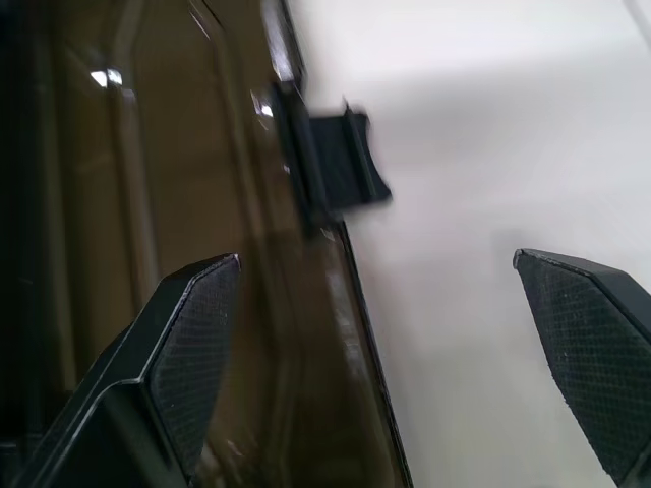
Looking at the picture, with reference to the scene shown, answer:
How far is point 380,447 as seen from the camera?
0.318 ft

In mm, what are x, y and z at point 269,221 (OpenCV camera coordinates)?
(-14, -6, 112)

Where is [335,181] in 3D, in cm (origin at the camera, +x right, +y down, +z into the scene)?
(0.4, -1.8, 11.5)

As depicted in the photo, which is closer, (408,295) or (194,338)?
(194,338)

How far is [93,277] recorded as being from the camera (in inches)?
4.07

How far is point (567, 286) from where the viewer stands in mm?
79

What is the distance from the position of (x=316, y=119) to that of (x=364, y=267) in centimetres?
4.7

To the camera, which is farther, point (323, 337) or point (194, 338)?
point (323, 337)

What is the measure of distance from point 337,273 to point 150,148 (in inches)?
2.56

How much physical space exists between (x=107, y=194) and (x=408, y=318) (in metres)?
0.089

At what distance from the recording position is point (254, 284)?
0.355 feet

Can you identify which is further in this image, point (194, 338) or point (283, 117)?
point (283, 117)

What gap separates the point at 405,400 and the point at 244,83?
0.331ft

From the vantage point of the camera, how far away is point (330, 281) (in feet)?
0.357

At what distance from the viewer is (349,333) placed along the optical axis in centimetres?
10.5

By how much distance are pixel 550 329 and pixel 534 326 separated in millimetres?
21

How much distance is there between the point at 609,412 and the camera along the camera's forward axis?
6.9cm

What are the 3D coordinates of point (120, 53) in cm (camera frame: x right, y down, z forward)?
(-6.2, -5.9, 12.3)

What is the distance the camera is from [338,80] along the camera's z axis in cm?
12.4

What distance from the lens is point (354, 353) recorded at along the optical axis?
0.341ft

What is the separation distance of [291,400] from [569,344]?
0.207 ft
